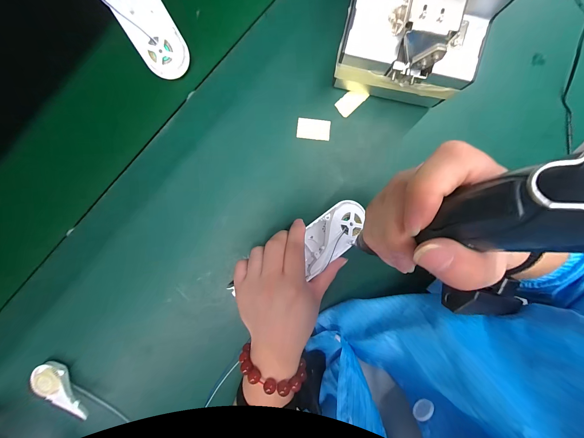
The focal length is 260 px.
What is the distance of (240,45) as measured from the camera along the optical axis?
0.316 meters

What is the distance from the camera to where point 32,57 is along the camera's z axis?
1.071 feet

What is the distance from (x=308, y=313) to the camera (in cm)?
27.0

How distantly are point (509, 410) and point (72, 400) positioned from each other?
1.641ft

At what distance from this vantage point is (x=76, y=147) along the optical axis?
0.292 meters

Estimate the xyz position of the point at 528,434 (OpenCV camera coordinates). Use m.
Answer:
(0.143, 0.130, 0.155)

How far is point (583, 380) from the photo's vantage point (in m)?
0.175

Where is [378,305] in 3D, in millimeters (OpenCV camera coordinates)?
(103, 103, 304)

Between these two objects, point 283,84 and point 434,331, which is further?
point 283,84

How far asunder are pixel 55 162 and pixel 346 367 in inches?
14.14

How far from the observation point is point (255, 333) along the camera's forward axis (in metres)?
0.280

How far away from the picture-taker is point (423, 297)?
11.06 inches

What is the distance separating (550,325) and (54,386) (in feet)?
1.913

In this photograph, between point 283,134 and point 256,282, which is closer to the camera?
point 256,282

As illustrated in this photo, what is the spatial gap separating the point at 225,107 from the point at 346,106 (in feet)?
0.497

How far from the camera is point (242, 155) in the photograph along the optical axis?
33.6 cm

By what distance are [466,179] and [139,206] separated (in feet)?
1.205

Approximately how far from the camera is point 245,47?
31.6 centimetres

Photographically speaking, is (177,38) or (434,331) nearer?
(434,331)

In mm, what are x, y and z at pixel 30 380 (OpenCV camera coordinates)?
(-360, 223, 353)

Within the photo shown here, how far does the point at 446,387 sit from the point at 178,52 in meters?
0.428
